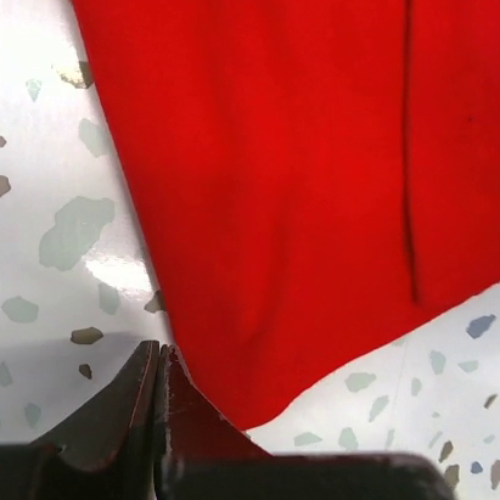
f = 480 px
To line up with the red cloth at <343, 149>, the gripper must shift right.
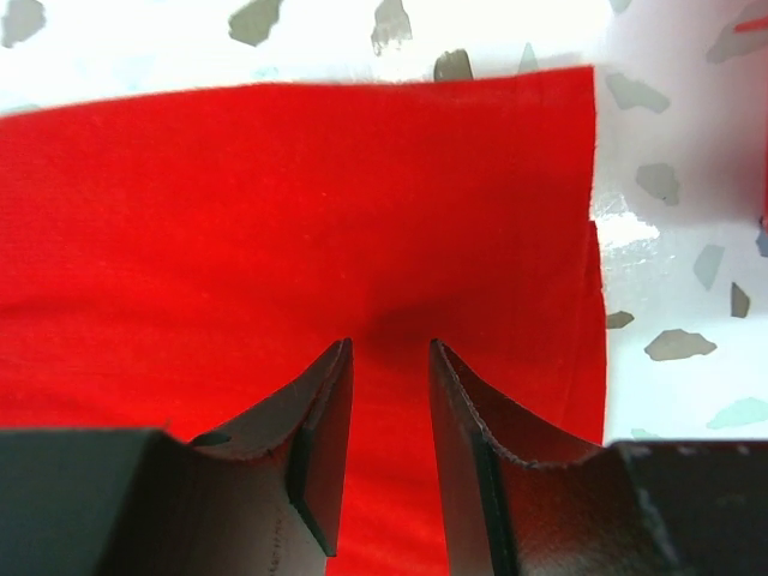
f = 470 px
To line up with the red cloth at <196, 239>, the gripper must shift left.
